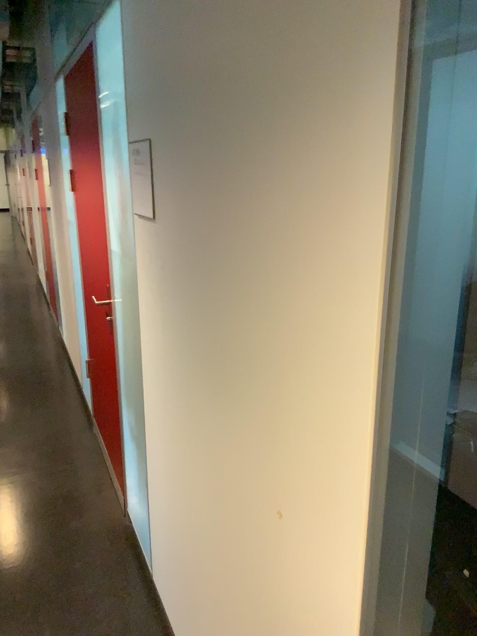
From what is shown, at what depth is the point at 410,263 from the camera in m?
0.57

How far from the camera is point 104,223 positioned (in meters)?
2.39

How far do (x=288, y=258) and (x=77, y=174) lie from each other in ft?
6.94

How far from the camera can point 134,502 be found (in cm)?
232

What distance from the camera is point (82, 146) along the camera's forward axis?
2516 millimetres

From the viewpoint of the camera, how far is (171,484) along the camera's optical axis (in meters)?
1.66

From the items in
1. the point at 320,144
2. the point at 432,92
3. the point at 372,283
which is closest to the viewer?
the point at 432,92

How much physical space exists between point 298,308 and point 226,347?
32 centimetres

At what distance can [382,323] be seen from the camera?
598 millimetres

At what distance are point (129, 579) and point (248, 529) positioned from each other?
1353 mm

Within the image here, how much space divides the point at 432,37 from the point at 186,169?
28.8 inches

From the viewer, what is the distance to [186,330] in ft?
4.33

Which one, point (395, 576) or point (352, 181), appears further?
point (395, 576)

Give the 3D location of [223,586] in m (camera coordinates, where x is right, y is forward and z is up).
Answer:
(-0.03, 1.27, -0.67)

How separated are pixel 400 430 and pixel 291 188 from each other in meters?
0.36

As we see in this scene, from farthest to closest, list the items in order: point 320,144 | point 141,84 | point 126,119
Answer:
point 126,119, point 141,84, point 320,144

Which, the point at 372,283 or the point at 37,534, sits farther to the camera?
the point at 37,534

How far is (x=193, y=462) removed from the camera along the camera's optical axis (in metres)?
1.39

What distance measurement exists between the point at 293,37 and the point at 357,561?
0.71 m

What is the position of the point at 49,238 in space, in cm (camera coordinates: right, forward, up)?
(-166, 464, 64)

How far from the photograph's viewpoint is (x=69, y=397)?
387cm

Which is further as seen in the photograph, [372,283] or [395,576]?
[395,576]

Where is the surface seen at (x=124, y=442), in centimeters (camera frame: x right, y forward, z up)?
(-50, 233, -58)
